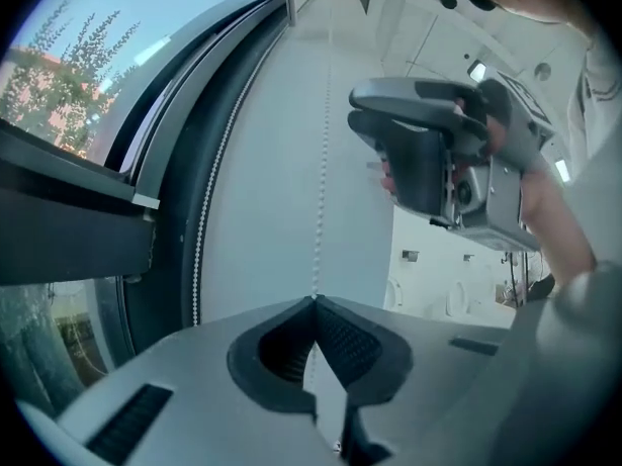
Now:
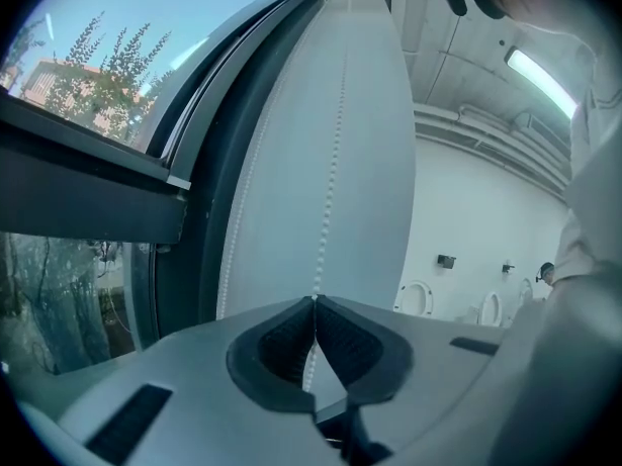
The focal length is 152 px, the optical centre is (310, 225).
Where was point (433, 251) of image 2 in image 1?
[398, 247]
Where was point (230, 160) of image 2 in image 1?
[204, 172]
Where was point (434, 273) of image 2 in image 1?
[400, 267]
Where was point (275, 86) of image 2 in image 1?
[252, 90]
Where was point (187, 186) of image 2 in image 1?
[155, 205]
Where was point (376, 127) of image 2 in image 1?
[359, 142]
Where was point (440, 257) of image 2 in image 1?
[404, 252]
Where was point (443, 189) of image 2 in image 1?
hidden
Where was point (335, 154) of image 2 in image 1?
[319, 168]
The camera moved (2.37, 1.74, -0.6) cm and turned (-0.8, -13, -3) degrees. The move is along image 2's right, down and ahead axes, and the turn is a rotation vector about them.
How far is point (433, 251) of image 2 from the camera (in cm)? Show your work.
Match in image 1: (398, 247)
Lens distortion: too large to triangulate
Depth: about 140.0 cm
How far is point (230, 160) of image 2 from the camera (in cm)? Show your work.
Match in image 1: (204, 172)
Lens distortion: too large to triangulate
Depth: about 17.7 cm
